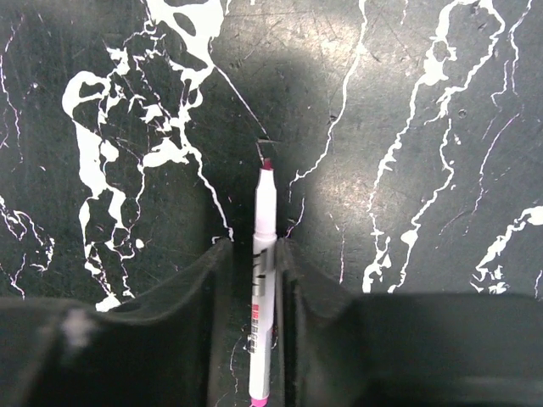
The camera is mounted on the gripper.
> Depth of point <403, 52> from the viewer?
~12.2 centimetres
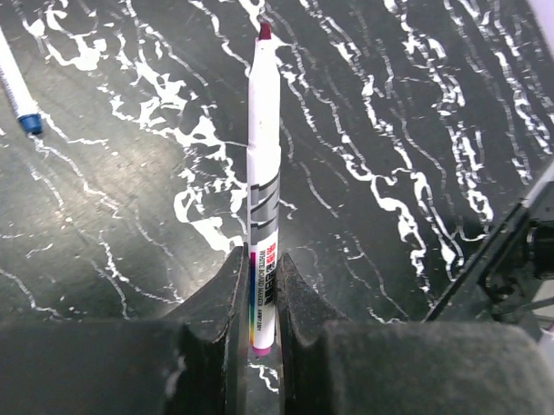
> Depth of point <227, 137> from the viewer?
~25.4 centimetres
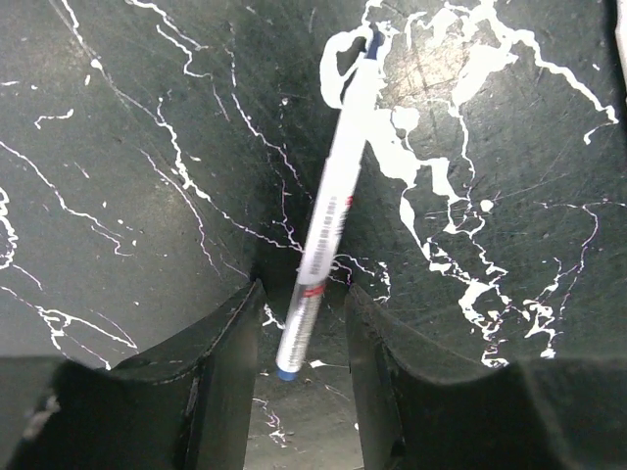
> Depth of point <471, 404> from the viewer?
~4.0 centimetres
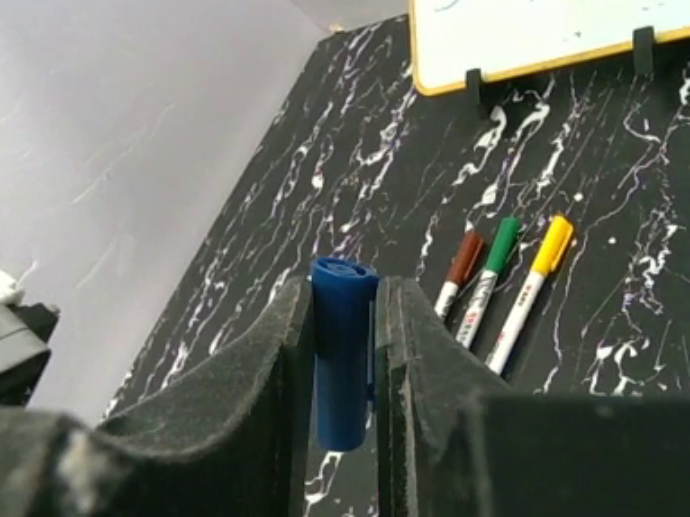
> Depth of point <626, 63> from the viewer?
~49.0 centimetres
